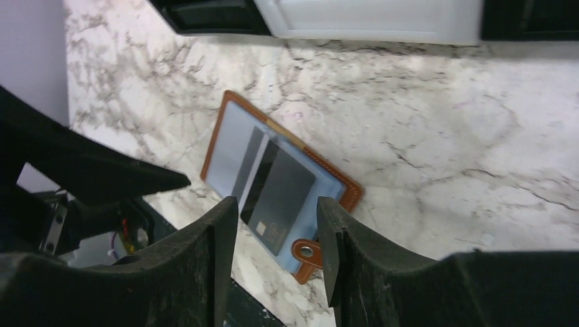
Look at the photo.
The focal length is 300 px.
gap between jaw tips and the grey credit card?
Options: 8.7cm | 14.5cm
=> 8.7cm
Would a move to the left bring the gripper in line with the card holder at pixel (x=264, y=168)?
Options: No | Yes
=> Yes
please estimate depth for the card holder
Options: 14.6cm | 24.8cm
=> 24.8cm
